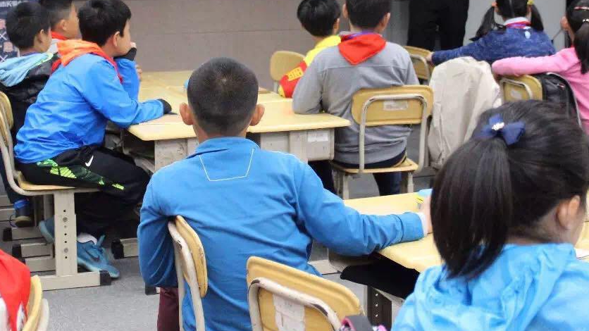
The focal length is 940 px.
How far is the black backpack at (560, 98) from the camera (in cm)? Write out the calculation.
Endpoints: (534, 76), (579, 122)
True size ≈ 29.0 cm
Size in the image = √((579 − 534)² + (122 − 76)²) = 64 px
Depth = focal length × true size / size in the image = 940 × 29.0 / 64 = 425.9 cm
